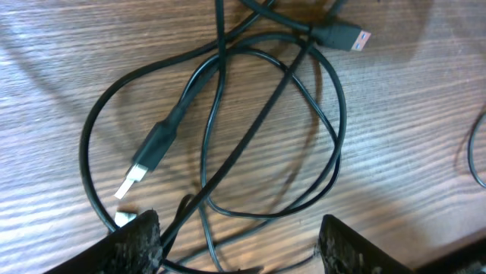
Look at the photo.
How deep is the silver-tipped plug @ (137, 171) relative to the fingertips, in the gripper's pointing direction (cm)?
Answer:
Roughly 4 centimeters ahead of the tips.
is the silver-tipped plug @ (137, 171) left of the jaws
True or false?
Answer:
true
